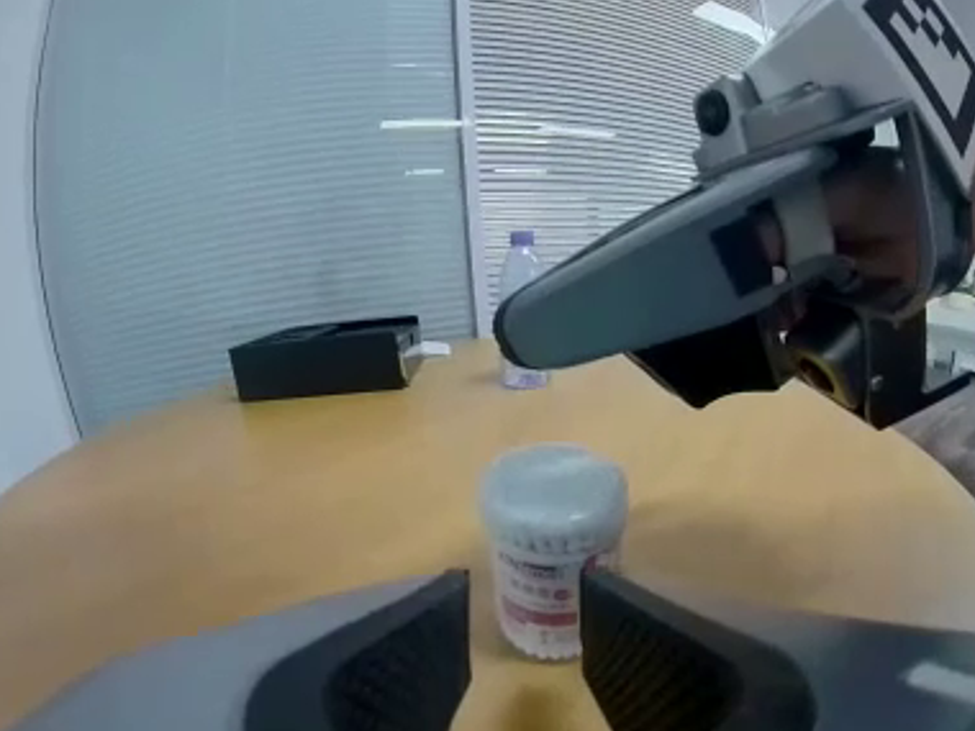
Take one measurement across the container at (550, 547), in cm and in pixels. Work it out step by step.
True size ≈ 4.3 cm
Opposite edges: (491, 552), (614, 552)
Apparent size = 614 − 491 = 123 px
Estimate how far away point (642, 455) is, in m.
0.304
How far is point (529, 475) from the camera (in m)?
0.143
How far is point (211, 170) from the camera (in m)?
0.646
